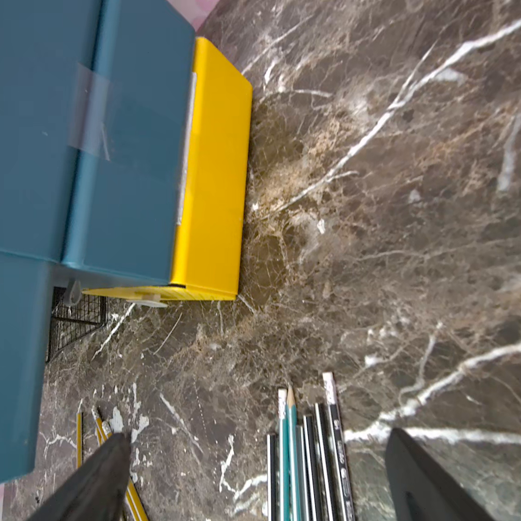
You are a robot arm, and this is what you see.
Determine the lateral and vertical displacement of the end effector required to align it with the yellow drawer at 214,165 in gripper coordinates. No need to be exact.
left by 3 centimetres, up by 5 centimetres

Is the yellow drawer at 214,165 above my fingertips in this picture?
yes

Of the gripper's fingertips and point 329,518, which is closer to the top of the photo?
the gripper's fingertips

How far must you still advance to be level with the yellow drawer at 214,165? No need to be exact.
21 centimetres

